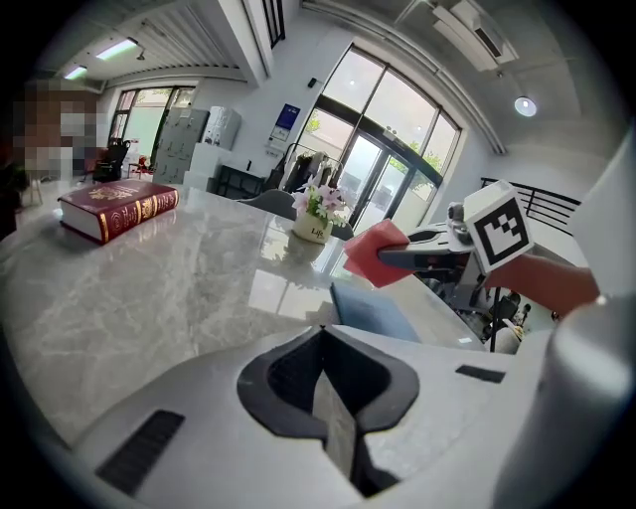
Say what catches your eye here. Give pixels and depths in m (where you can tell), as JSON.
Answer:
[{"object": "cloth", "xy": [372, 252], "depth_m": 0.230}, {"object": "thick red book", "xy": [119, 208]}, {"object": "notebook", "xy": [372, 307], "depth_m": 0.254}]

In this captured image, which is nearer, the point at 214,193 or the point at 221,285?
the point at 221,285

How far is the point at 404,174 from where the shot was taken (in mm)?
3064

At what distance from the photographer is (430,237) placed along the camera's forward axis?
0.637 ft

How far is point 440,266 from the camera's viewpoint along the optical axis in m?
0.16

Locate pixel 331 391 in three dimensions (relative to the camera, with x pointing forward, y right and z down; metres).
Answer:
(0.111, 0.011, 0.131)

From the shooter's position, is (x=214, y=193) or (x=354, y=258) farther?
(x=214, y=193)

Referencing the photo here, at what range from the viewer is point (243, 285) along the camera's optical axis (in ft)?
0.62

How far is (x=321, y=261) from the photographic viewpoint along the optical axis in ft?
1.21

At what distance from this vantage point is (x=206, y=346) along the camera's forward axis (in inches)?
3.99

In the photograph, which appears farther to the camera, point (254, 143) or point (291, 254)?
point (254, 143)

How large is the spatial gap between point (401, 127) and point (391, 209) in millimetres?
1954

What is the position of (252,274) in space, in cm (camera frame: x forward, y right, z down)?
(21.9, -10.2, 3.4)

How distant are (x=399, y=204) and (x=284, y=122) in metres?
3.03

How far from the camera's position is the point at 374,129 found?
100.26 inches

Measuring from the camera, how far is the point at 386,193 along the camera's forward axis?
3206 mm

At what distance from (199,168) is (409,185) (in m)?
4.34

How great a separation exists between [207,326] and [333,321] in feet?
0.51
